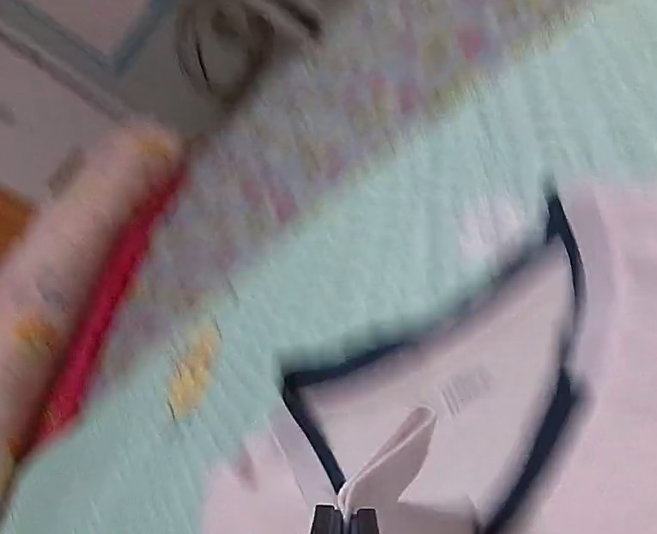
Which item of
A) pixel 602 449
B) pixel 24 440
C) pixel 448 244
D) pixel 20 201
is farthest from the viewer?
pixel 20 201

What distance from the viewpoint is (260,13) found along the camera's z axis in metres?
2.03

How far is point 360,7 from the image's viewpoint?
1.06m

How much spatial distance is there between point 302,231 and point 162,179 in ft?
3.11

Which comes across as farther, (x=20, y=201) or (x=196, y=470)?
(x=20, y=201)

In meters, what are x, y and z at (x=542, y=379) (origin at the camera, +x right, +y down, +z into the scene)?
(0.083, 0.042, 0.234)

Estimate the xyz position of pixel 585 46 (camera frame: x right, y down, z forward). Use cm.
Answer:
(16.3, -14.9, 37.8)

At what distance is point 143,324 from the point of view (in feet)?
2.97

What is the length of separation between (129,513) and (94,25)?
2.07 meters

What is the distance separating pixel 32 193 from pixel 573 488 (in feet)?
6.90

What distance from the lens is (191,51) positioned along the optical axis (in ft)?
7.09

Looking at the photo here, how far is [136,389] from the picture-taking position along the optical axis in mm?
686

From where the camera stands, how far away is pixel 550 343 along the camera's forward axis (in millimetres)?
244

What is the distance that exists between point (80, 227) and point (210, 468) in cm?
91.7

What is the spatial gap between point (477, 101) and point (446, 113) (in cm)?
3.7

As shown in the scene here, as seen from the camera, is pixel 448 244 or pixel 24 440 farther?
pixel 24 440

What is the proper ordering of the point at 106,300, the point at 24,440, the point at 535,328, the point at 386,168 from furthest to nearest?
the point at 106,300, the point at 24,440, the point at 386,168, the point at 535,328

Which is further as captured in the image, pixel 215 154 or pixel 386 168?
pixel 215 154

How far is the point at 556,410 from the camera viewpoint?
0.22 m

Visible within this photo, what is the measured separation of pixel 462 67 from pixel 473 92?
6.9cm

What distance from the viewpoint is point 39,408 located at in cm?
100.0

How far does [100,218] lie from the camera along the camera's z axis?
1.25 meters

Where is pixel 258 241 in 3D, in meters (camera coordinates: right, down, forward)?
(-0.075, -0.028, 0.690)
